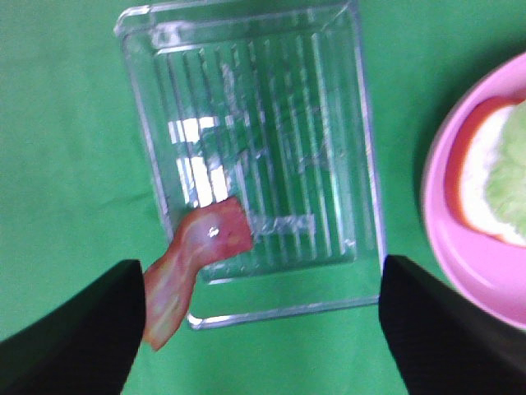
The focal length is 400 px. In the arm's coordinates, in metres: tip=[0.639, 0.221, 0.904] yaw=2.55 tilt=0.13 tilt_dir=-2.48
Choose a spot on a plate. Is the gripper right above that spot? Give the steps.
Plate: at (485, 267)
Where the gripper would land: (247, 166)
Gap right in the picture ≈ 0.171 m
Gap up in the picture ≈ -0.068 m
Picture right, in the arm's axes = (cos(yaw), sin(yaw)) = (cos(2.55), sin(2.55)) = (-0.830, 0.558)
Picture up, in the arm's axes = (-sin(yaw), cos(yaw)) = (-0.558, -0.830)
Move = gap right · picture right + gap up · picture up = 0.171 · (-0.830, 0.558) + (-0.068) · (-0.558, -0.830) = (-0.104, 0.152) m
Target = tip + move = (0.639, 0.221) + (-0.104, 0.152) = (0.535, 0.373) m
Length of the move = √((-0.104)² + 0.152²) = 0.184 m
Lined up (within 0.02 m)? 0.184 ≥ 0.02, so no
